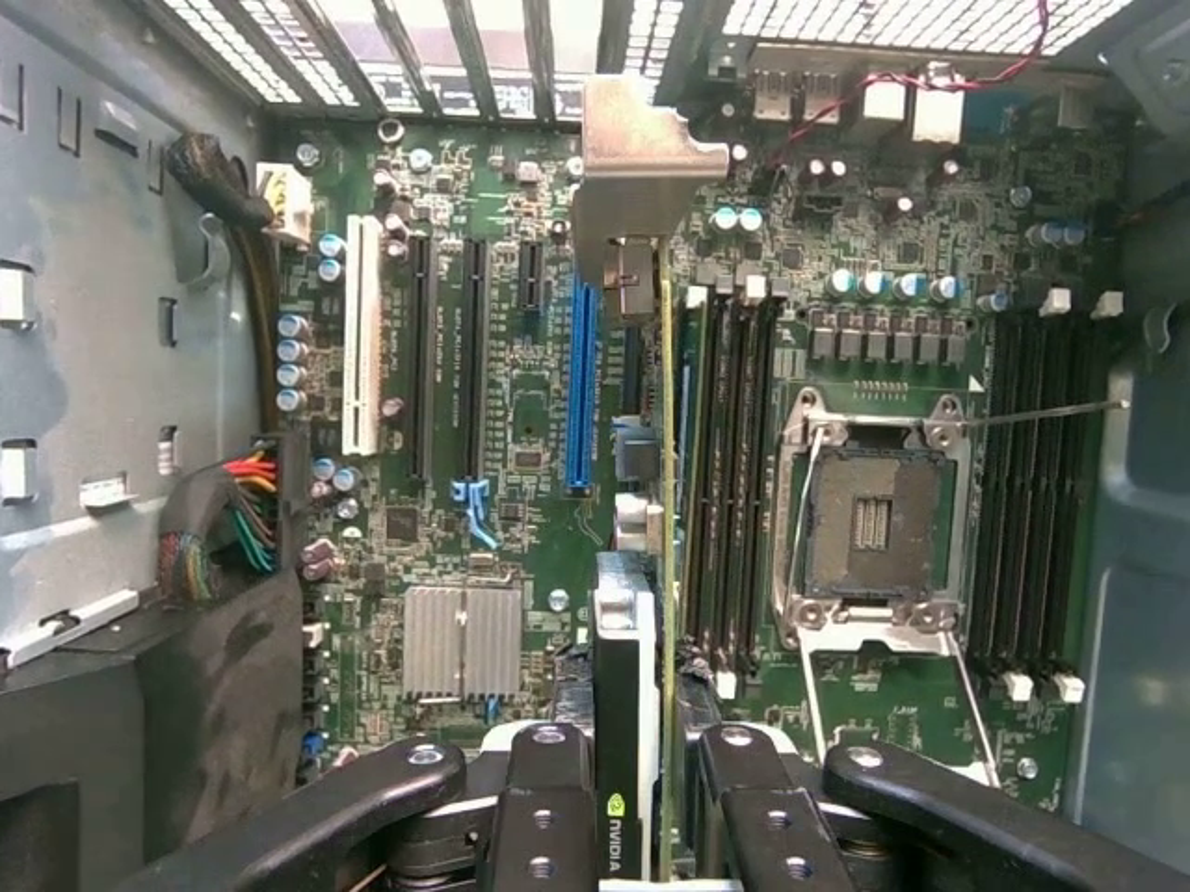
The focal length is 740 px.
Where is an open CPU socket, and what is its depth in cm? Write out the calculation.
Location: (876, 504)
Edge pixels: (864, 641), (876, 417)
Apparent span = √((876 − 864)² + (641 − 417)²) = 224 px
True span ≈ 8.7 cm
Distance = focal length × true span / apparent span = 740 × 8.7 / 224 = 28.7 cm
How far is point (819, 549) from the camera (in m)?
0.28
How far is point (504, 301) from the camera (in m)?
0.28
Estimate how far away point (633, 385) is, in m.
0.28
